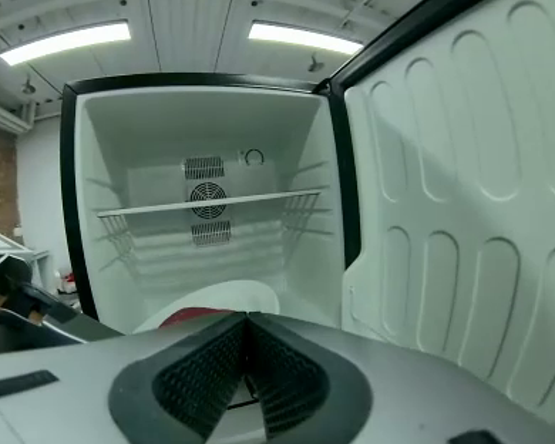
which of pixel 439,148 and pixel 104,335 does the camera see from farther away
pixel 439,148
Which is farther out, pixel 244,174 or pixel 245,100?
pixel 244,174
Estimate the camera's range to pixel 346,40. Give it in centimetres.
171.5
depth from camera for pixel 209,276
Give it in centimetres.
46.9
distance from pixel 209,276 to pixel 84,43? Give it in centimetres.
207.7
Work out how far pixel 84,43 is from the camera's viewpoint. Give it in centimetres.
95.5
